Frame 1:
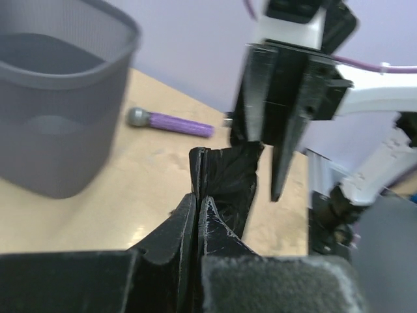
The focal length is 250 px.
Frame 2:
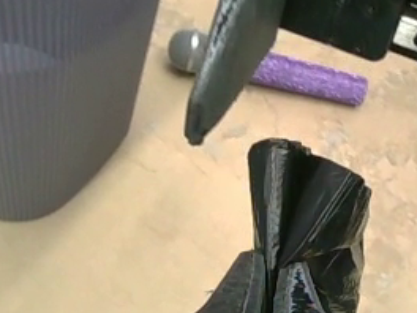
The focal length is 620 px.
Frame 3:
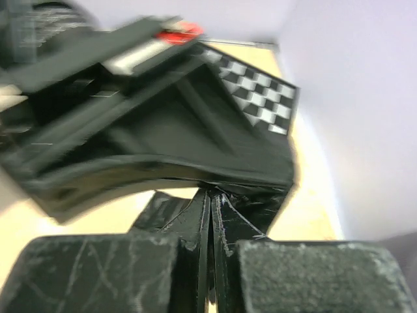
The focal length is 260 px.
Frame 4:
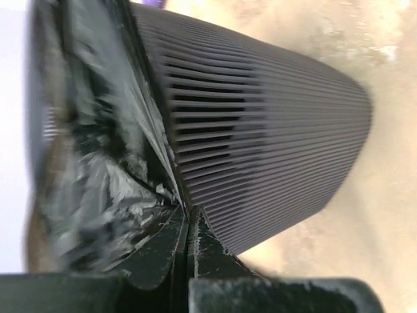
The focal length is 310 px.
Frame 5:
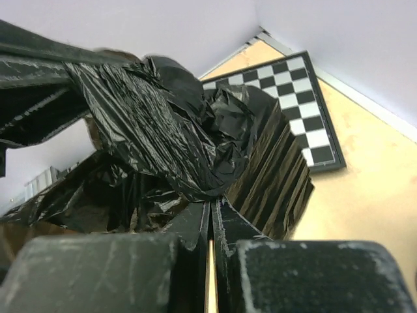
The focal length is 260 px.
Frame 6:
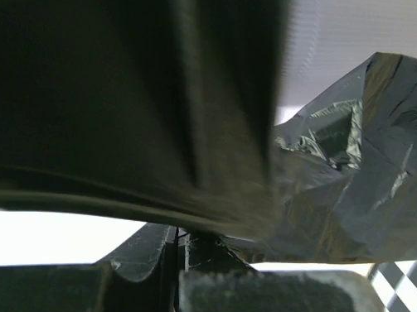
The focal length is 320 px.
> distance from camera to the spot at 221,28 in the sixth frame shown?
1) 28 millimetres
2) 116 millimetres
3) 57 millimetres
3
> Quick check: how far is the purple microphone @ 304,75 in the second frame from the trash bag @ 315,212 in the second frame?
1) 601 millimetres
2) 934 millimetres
1
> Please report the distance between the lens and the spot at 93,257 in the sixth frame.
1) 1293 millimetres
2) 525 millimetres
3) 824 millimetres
2
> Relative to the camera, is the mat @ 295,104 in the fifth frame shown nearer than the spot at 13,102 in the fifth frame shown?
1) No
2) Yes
1
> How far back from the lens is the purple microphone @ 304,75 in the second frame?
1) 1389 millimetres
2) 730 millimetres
2
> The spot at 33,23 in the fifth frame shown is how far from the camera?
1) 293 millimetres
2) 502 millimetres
2
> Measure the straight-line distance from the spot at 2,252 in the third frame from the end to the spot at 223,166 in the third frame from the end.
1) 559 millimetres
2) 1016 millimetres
1
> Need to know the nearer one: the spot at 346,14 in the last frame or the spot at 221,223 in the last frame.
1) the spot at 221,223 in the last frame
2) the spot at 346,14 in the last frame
1
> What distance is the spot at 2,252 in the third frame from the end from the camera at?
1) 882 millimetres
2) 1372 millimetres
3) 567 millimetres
3
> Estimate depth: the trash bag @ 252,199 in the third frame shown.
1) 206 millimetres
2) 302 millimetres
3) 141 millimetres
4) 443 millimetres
3
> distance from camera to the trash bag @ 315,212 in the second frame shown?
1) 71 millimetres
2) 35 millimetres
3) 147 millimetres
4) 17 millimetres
3
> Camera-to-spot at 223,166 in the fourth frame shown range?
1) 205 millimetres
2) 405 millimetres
1
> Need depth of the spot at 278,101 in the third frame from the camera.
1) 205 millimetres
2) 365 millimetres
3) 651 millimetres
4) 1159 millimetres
3
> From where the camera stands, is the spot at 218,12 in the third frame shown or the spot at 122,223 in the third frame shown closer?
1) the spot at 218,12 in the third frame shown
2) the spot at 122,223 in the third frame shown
2
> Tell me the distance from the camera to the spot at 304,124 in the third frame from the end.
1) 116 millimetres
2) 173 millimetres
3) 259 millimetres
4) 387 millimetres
3
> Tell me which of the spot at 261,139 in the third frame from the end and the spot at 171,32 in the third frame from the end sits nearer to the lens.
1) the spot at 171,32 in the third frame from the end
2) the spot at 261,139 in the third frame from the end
1
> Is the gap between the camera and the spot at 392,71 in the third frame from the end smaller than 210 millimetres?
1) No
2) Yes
1
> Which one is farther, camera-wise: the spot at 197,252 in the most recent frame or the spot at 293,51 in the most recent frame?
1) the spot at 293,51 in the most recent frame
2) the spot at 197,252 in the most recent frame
1
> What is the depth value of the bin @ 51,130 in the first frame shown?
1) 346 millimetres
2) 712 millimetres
1
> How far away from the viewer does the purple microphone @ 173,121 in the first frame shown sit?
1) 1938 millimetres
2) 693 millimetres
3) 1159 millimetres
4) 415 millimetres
2
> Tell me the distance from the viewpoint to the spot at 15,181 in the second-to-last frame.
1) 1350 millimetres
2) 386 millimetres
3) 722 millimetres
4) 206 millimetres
3
